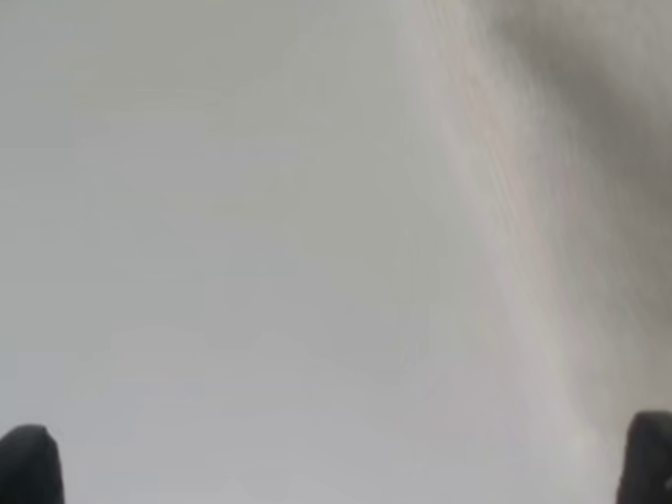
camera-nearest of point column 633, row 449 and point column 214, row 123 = Point column 633, row 449
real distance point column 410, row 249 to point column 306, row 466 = 0.062 m
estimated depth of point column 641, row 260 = 0.208 m
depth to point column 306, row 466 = 0.230 m
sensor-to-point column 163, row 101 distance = 0.261 m
